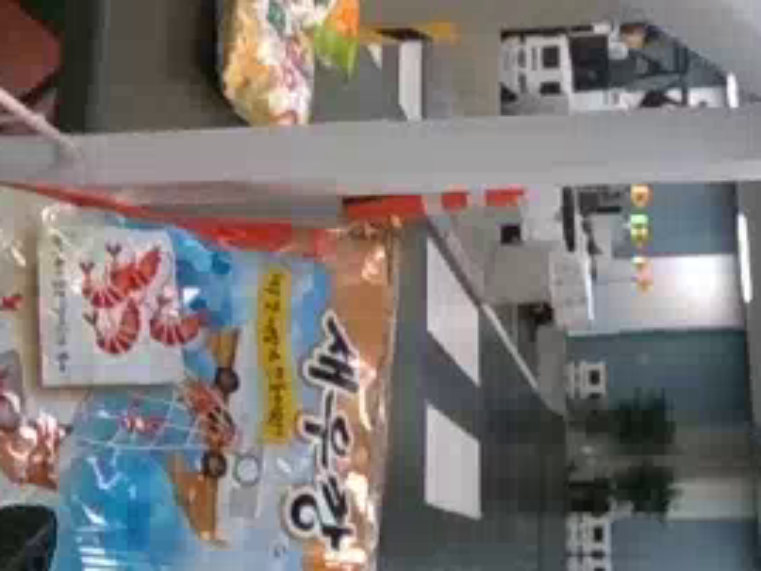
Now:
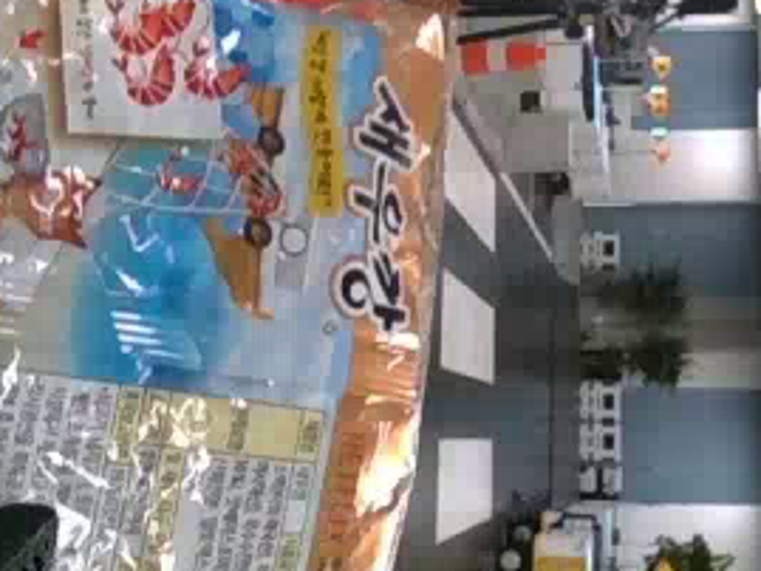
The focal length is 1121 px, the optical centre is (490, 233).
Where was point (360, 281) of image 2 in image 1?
[309, 504]
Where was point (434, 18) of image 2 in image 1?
[378, 249]
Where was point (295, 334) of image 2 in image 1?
[248, 558]
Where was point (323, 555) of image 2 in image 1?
out of view
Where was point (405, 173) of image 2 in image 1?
[352, 398]
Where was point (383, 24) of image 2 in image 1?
[331, 259]
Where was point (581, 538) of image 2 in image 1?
out of view
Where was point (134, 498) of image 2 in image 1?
out of view
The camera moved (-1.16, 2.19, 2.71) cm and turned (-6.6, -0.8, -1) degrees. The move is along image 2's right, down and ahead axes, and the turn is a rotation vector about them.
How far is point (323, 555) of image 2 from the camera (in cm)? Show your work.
In image 1: out of view, so can't triangulate
Depth ≈ 22.6 cm
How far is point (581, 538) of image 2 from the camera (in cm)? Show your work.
In image 1: out of view, so can't triangulate
Depth ≈ 708.4 cm
